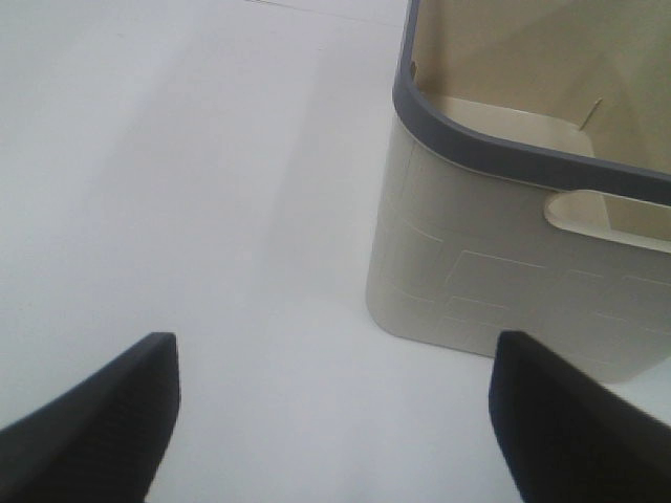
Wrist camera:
the beige bin seen at <524, 253> separation from fingertips = 19 cm.
